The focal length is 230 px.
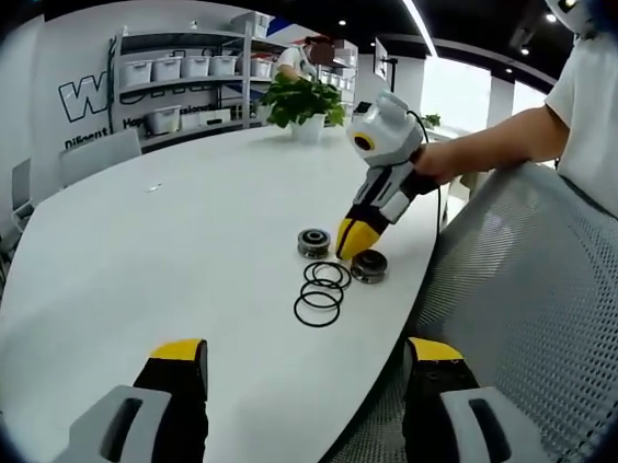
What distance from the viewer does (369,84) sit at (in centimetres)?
483.2

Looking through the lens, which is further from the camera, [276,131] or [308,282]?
[276,131]

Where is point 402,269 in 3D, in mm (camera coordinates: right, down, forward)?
(116, 47, 269)

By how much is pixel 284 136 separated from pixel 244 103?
5.630 ft

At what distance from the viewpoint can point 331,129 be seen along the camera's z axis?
4.305ft

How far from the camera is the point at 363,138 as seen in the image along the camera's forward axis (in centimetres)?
24.6

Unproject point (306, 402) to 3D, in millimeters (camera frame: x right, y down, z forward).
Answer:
(-3, 126, 137)

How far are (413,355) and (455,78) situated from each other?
5988 mm

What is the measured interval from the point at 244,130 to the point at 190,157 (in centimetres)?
61.0

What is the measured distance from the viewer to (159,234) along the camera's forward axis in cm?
31.0

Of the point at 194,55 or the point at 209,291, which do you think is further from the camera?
the point at 194,55

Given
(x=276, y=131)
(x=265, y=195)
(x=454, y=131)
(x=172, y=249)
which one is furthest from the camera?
(x=454, y=131)

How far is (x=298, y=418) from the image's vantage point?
0.125 metres

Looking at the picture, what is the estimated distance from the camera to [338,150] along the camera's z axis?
807 millimetres

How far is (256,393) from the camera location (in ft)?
0.462

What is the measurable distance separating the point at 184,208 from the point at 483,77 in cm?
602.1

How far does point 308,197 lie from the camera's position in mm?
435

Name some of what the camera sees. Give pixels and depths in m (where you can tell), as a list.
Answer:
- potted plant (299, 103): 0.817 m
- rings (320, 293)
- wheels (315, 243): 0.279 m
